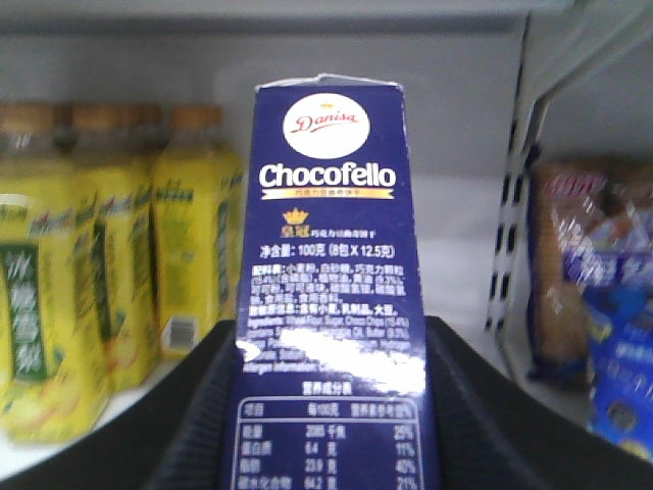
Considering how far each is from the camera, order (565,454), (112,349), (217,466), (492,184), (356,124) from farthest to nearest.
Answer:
1. (492,184)
2. (112,349)
3. (356,124)
4. (217,466)
5. (565,454)

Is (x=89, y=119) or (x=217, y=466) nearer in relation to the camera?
(x=217, y=466)

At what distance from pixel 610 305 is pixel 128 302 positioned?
0.340 metres

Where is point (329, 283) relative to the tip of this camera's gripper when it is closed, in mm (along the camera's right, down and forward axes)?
(0, -19, -19)

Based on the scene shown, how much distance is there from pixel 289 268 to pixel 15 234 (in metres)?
0.268

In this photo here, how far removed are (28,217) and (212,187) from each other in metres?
0.147

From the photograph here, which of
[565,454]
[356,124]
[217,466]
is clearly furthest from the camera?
[356,124]

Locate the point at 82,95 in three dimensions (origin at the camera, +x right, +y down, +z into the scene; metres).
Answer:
(-0.254, -0.138, 0.523)

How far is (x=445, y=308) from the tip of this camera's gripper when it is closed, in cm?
42.7

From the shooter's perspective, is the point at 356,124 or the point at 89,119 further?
the point at 89,119

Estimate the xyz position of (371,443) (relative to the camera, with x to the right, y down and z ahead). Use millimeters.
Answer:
(8, 37, 86)

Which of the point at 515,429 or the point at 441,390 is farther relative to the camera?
the point at 441,390

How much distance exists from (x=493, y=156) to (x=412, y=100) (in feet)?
0.312

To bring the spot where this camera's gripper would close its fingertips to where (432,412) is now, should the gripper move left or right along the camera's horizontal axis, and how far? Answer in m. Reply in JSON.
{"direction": "right", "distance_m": 0.020}

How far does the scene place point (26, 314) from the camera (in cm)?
31.0

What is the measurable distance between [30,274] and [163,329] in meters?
0.145

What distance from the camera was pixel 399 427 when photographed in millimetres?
88

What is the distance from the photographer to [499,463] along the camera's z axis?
6.4 centimetres

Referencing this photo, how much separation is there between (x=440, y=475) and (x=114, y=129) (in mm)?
402

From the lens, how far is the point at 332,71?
48.9 centimetres

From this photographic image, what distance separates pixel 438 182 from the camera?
0.498 meters

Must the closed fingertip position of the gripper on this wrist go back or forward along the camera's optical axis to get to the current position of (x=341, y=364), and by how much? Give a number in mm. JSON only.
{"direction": "back", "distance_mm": 28}

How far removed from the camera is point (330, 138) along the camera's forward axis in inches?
4.61

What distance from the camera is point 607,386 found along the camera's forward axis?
297 millimetres

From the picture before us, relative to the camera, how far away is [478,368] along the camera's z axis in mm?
90

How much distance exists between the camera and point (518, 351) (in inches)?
19.25

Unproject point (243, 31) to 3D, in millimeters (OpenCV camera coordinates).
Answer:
(-82, -195, 495)
